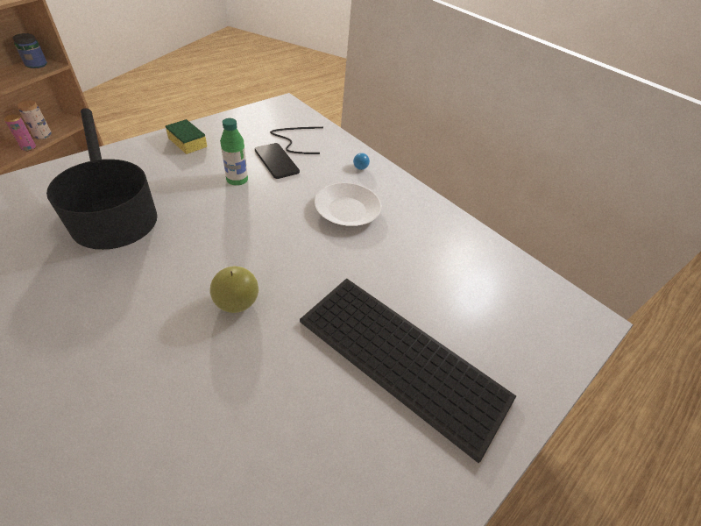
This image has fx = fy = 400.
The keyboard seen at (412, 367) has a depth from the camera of 66 centimetres.
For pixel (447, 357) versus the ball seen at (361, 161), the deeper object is the ball seen at (361, 161).
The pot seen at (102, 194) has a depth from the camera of 87 centimetres.
